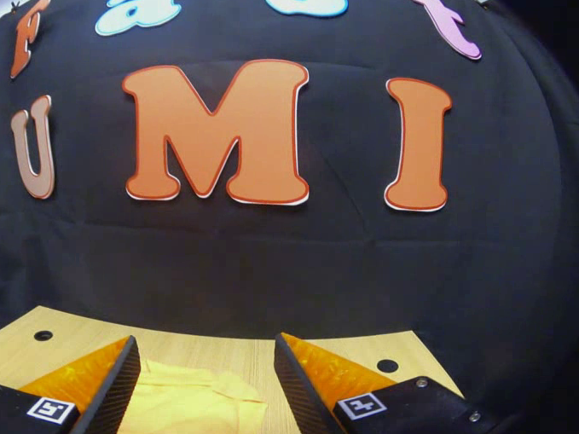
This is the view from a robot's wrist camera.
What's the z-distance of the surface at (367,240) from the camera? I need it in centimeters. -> 53.9 cm.
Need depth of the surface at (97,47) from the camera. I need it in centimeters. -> 38.4 cm.
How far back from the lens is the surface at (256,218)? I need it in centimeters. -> 50.4 cm.
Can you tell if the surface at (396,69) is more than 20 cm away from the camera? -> Yes.
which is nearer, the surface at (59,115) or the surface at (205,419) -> The surface at (205,419).
